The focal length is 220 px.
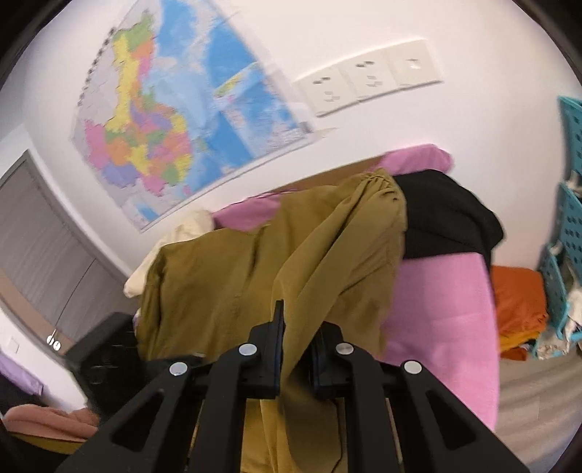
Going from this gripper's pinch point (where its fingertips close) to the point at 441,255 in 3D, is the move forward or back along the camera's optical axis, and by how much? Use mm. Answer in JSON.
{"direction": "forward", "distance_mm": 111}

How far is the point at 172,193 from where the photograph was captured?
25.50 inches

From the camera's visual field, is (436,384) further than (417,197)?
No

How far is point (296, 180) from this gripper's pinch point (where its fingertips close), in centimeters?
41.9

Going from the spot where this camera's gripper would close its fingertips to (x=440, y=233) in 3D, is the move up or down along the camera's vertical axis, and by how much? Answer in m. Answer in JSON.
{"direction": "up", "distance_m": 0.059}

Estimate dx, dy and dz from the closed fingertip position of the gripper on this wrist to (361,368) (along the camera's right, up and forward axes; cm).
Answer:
(2.3, -0.4, -6.3)

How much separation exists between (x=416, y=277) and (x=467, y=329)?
91 mm

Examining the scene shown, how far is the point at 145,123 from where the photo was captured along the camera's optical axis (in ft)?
1.51

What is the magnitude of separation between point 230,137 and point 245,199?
179 millimetres

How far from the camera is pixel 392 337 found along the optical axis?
208 mm

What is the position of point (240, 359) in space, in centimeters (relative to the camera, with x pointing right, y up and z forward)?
(-1.8, -3.9, 7.2)

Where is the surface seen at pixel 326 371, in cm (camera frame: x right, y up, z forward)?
(1.3, -4.3, 7.1)

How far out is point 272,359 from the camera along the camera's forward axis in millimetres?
75

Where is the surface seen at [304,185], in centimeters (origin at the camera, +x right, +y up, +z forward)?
(3.0, 14.9, 50.2)

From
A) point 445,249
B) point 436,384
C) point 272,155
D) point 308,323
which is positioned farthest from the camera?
point 272,155

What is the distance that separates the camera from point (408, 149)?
356 millimetres

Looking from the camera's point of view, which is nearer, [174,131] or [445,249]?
[445,249]

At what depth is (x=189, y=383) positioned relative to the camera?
62mm

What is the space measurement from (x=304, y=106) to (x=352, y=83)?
10.4cm

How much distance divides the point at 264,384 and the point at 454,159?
486 millimetres

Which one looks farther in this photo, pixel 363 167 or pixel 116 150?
pixel 116 150

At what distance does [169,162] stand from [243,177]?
251 mm

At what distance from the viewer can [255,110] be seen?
1.305 feet

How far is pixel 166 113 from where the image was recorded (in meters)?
0.43

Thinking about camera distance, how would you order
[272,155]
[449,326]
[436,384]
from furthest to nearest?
1. [272,155]
2. [449,326]
3. [436,384]

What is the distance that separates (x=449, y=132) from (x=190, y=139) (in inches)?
23.28

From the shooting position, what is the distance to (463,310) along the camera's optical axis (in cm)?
19.1
